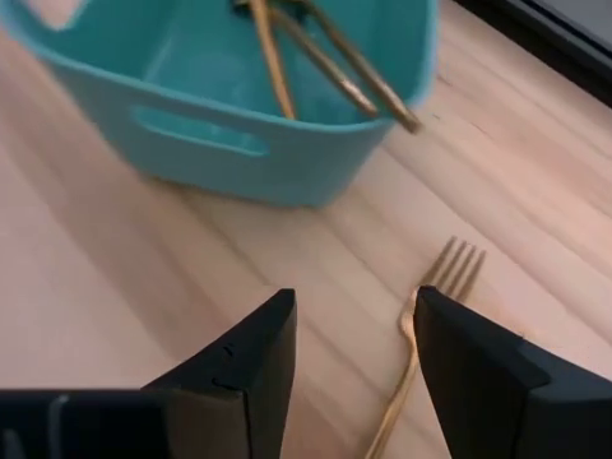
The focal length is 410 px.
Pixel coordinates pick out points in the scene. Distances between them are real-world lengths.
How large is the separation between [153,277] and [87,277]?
28 mm

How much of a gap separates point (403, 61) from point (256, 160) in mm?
78

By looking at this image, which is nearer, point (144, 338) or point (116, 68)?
point (144, 338)

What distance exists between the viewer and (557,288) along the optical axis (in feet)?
0.645

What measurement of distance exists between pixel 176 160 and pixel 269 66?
0.069m

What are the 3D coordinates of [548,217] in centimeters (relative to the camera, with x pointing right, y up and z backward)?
(12.9, 0.6, -21.4)

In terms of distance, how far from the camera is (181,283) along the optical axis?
0.186 metres

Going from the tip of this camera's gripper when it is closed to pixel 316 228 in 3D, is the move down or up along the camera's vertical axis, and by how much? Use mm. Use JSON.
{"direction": "up", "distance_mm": 20}

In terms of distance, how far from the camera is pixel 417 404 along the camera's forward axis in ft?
0.557

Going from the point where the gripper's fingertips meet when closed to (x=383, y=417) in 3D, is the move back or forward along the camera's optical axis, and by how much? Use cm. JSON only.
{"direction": "forward", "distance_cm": 5.9}

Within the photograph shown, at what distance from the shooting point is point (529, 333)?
18.6 cm

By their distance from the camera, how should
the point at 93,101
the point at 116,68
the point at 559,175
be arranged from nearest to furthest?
the point at 93,101, the point at 116,68, the point at 559,175

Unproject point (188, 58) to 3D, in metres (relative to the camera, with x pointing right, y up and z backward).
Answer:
(-0.067, 0.098, -0.239)

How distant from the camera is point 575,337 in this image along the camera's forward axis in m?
0.186

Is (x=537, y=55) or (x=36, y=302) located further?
(x=537, y=55)

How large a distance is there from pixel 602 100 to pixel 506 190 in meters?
0.103

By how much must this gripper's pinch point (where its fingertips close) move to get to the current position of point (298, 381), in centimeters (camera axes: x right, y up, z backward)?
(-1.7, -4.4, -6.3)

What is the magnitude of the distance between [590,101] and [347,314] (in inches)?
8.33

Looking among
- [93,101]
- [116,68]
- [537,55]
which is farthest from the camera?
[537,55]

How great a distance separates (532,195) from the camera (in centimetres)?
21.9

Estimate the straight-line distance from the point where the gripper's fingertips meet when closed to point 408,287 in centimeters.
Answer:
9.0

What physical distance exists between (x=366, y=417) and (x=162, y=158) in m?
0.135

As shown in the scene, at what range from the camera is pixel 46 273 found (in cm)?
18.4

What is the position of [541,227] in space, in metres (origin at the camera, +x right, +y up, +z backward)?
(0.123, 0.001, -0.211)

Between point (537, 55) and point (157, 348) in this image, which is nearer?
point (157, 348)

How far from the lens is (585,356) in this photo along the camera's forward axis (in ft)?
0.600

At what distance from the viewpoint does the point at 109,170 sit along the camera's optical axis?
8.20 inches
